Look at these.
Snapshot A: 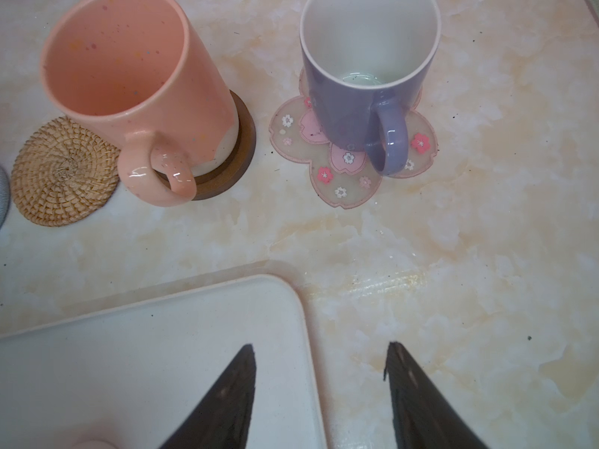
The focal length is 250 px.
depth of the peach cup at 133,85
20.9 cm

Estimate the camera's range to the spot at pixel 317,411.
18.4 cm

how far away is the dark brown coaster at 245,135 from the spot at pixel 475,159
21.0 cm

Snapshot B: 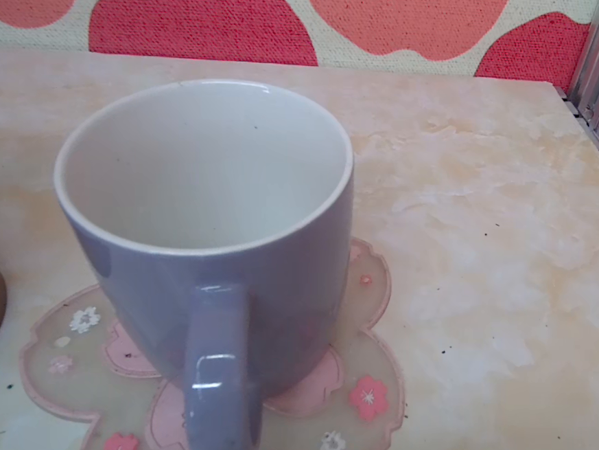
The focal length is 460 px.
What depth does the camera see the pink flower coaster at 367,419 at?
18.5 cm

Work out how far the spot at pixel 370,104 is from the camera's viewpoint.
37.6 cm

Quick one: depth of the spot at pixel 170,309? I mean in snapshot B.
14.5 cm

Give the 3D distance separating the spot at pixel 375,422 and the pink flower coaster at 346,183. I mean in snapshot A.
17.5 cm

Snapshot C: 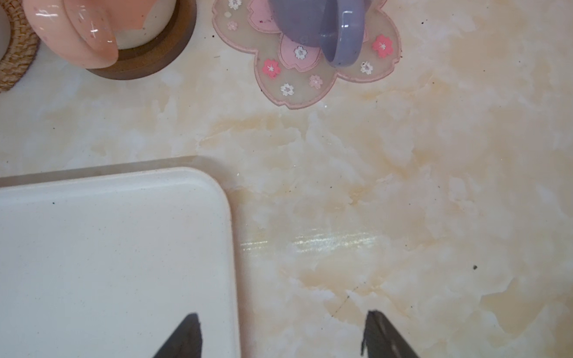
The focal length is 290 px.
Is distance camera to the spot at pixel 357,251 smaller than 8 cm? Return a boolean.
false

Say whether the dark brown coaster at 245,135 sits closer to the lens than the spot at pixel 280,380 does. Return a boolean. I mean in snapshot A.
false

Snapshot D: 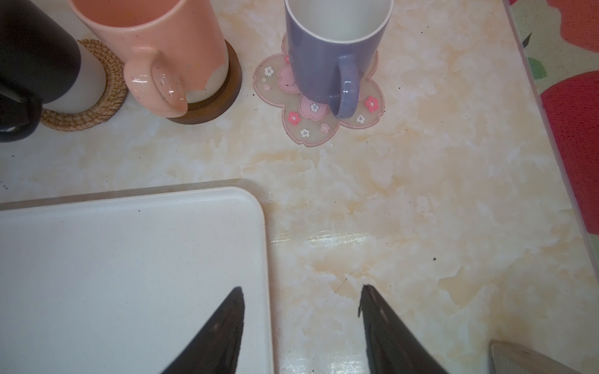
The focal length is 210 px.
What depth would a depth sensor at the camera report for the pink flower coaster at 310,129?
23.6 cm

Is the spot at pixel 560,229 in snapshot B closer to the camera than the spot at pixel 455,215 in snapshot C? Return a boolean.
false

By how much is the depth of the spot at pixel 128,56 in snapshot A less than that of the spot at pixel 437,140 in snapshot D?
4.2 cm

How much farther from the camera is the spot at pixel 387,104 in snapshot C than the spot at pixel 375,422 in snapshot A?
4.4 cm

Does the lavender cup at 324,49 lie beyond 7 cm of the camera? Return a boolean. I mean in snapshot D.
true

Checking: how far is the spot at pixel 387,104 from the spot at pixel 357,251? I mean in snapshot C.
10.6 cm

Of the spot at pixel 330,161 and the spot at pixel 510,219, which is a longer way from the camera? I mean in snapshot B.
the spot at pixel 510,219

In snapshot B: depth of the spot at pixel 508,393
18.7 cm

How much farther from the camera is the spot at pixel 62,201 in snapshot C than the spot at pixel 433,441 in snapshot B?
2.8 cm

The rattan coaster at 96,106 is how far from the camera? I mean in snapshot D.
23.1 cm

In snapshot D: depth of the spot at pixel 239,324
9.1 cm

